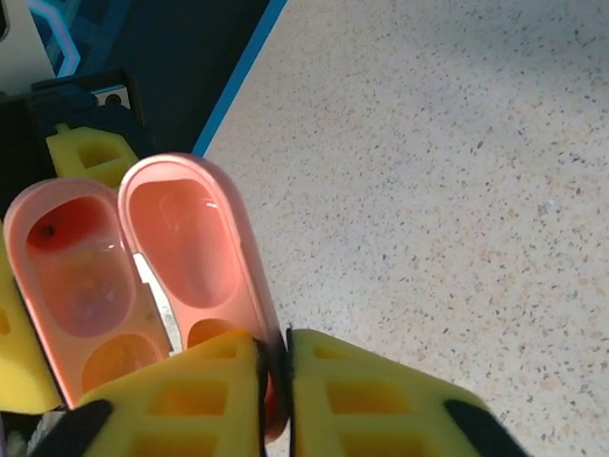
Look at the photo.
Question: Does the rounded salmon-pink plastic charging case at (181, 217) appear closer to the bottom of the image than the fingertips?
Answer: No.

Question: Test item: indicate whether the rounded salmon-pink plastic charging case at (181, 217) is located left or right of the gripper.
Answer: Left, as far as I can tell.

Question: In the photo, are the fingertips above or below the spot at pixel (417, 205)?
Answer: The fingertips appear below the spot at pixel (417, 205) in the photo.

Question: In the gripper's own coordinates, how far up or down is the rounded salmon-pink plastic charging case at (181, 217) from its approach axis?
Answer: The rounded salmon-pink plastic charging case at (181, 217) is 2.6 cm up.

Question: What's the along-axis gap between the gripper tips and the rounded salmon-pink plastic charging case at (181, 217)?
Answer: Looks like 1.0 cm.

